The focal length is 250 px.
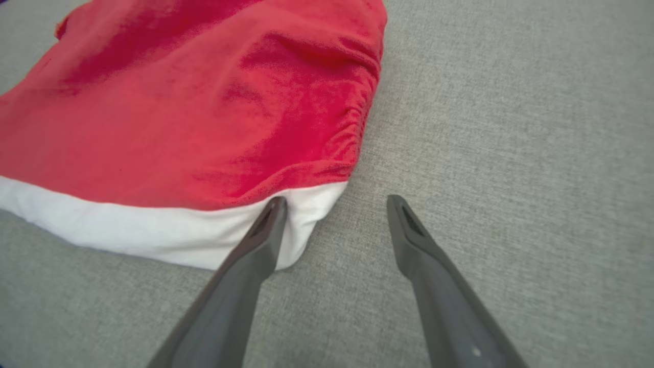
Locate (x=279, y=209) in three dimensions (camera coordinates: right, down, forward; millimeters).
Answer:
(-18, 10, 96)

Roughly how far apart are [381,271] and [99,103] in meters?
0.19

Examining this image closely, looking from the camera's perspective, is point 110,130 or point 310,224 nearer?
point 310,224

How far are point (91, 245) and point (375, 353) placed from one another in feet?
0.44

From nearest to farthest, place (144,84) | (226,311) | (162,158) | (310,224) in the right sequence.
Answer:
(226,311), (310,224), (162,158), (144,84)

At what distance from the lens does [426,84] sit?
14.1 cm

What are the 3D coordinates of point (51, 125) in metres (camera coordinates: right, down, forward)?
(-0.173, -0.036, 0.150)

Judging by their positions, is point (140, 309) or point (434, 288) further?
point (140, 309)

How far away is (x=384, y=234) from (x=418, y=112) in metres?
0.07

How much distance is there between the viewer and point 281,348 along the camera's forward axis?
0.10m

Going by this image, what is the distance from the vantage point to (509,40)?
0.510 ft

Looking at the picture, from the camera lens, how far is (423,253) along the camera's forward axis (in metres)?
0.08

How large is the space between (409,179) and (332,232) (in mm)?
43

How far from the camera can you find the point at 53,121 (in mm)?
152

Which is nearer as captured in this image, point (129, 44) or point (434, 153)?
point (434, 153)

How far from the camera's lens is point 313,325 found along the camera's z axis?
0.10 meters

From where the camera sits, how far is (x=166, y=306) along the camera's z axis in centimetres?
10.6

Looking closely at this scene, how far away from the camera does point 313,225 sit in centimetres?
10.3

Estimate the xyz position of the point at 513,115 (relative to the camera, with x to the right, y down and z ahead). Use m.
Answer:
(0.096, -0.035, 0.127)

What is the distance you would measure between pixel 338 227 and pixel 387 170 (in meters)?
0.04

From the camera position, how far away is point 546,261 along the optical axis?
0.10 meters

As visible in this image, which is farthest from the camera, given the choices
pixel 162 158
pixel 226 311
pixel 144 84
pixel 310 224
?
pixel 144 84

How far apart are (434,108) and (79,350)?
204 millimetres
